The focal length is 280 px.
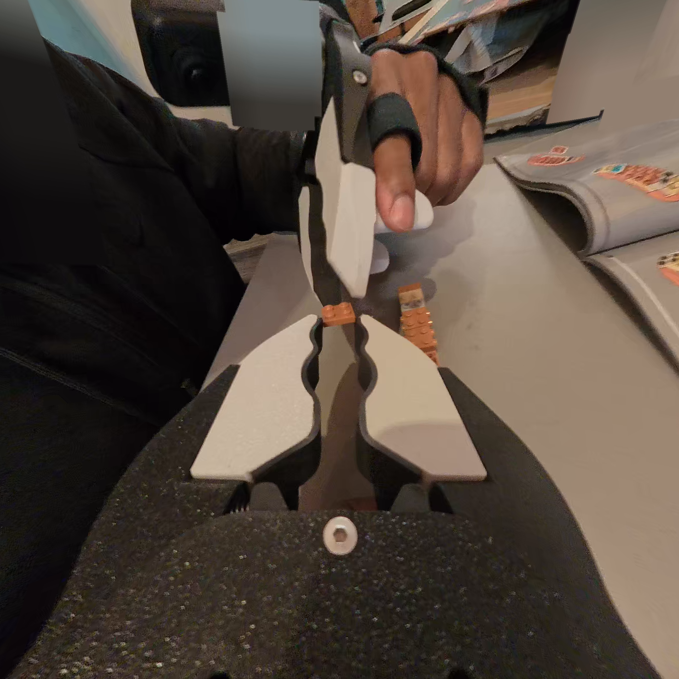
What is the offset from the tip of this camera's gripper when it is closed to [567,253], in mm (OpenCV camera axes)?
(154, -49, 49)

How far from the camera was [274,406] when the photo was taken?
0.260ft

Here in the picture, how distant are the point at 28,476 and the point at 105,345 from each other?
77mm

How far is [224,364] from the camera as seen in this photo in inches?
10.31

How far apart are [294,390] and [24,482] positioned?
163 mm

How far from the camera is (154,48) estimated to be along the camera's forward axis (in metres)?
0.132

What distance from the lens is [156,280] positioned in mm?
235

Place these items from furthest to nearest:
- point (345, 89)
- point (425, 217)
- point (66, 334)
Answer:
point (66, 334) → point (425, 217) → point (345, 89)

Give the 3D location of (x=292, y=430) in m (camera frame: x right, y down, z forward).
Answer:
(-0.012, 0.023, 0.073)

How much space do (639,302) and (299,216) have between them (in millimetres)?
199

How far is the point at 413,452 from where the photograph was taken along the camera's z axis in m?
0.068

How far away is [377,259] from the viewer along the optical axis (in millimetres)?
194

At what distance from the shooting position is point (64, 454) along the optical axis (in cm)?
15.7

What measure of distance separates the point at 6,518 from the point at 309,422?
0.563ft

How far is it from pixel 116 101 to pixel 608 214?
0.388 meters

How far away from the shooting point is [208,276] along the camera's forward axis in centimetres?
28.2

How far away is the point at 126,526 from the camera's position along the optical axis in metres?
0.054

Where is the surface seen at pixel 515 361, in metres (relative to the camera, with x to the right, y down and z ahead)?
(0.102, 0.013, 0.166)

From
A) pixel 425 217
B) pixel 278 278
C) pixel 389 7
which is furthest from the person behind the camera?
pixel 389 7

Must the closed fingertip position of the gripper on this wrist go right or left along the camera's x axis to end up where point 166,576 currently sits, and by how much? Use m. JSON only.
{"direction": "left", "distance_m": 0.027}

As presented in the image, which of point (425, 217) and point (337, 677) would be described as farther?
point (425, 217)

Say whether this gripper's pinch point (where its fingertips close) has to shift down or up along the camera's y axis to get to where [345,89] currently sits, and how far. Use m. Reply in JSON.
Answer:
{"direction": "up", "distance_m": 0.094}

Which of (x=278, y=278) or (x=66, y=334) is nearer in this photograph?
(x=66, y=334)

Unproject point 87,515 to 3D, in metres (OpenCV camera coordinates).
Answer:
(-0.145, 0.101, 0.164)

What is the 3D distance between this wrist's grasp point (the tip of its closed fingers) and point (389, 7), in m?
2.344

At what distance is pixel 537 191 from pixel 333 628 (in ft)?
0.991
